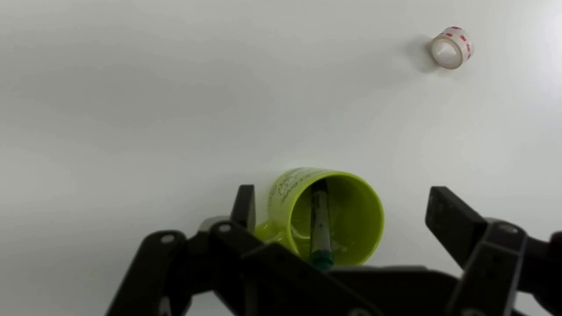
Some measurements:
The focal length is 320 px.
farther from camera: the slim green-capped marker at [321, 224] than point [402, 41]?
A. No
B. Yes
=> A
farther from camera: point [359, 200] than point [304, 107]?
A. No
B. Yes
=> A
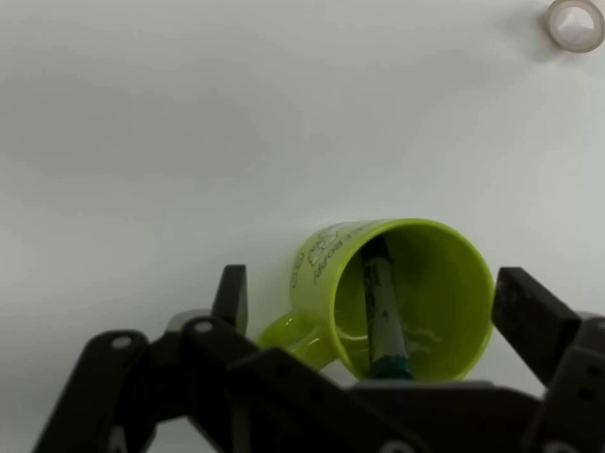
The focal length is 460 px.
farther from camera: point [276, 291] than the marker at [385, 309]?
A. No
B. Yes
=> B
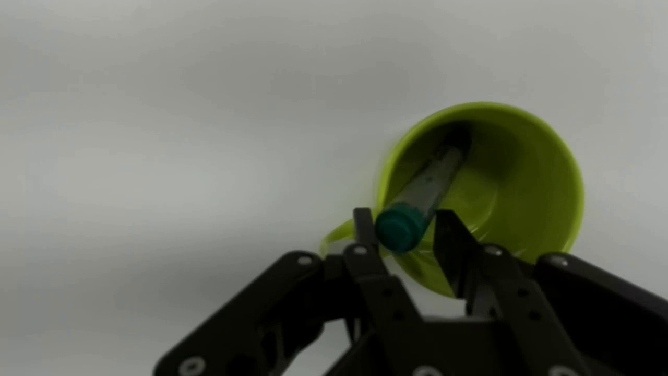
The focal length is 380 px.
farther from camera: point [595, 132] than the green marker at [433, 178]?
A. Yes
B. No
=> A
